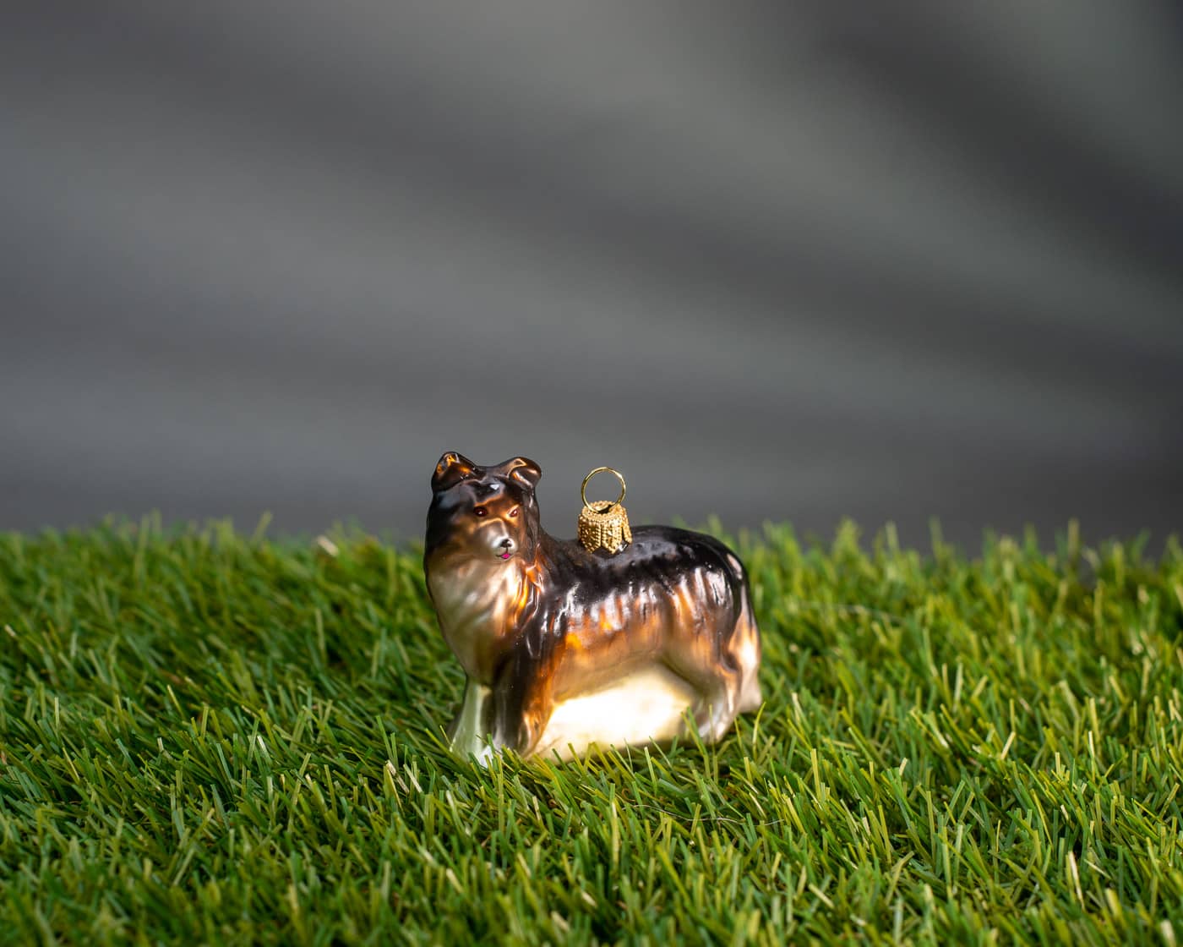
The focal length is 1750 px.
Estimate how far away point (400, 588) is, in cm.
54.0
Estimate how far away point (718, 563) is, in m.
0.432
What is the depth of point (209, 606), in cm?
52.9
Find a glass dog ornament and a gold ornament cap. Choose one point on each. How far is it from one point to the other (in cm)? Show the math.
Glass dog ornament: at (580, 623), depth ≈ 41.1 cm
Gold ornament cap: at (603, 517), depth ≈ 42.0 cm
Gap across the image ≈ 2.5 cm
Depth gap = 42.0 - 41.1 = 0.9 cm
Straight-line distance = √(gap across the image² + depth gap²) = √(2.5² + 0.9²) = 2.7 cm
